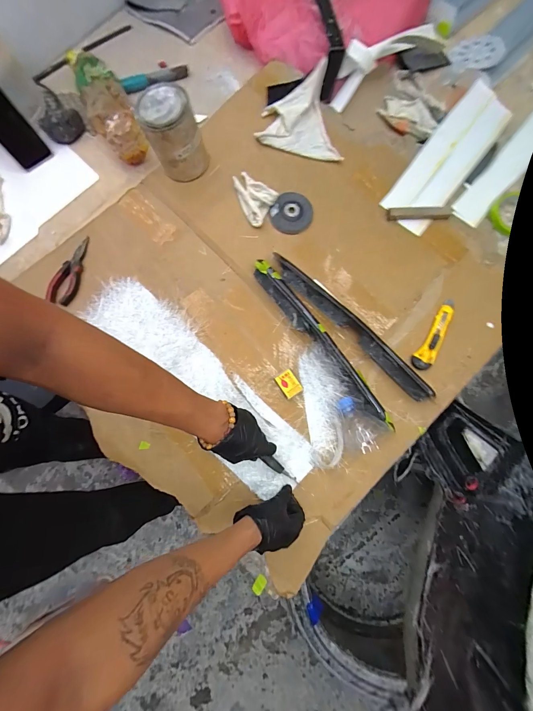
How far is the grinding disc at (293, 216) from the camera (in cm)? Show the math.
Opposite edges: (268, 212), (313, 212)
True span parallel to the image plane ≈ 9.7 cm
Span in the image = 313 - 268 = 45 px
Focal length ≈ 300 px
Depth = focal length * true span / span in the image = 300 * 9.7 / 45 = 64.7 cm
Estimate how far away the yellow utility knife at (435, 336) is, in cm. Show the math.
Opposite edges: (453, 303), (414, 368)
True span parallel to the image plane ≈ 15.1 cm
Span in the image = sqrt((453 - 414)^2 + (368 - 303)^2) = 76 px
Depth = focal length * true span / span in the image = 300 * 15.1 / 76 = 59.6 cm
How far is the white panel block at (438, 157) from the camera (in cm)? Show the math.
Opposite edges: (496, 97), (398, 224)
True span parallel to the image plane ≈ 35.7 cm
Span in the image = sqrt((496 - 398)^2 + (224 - 97)^2) = 160 px
Depth = focal length * true span / span in the image = 300 * 35.7 / 160 = 66.9 cm
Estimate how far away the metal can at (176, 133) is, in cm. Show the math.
Opposite edges: (152, 86), (198, 178)
True span parallel to the image plane ≈ 21.3 cm
Span in the image = sqrt((198 - 152)^2 + (178 - 86)^2) = 103 px
Depth = focal length * true span / span in the image = 300 * 21.3 / 103 = 62.0 cm
